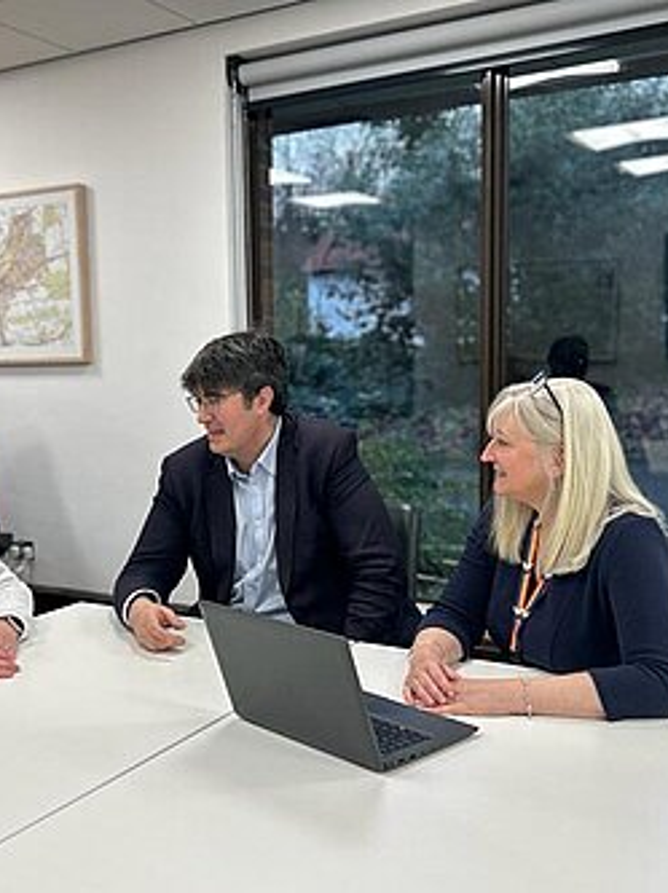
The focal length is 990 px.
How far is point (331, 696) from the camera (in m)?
1.421
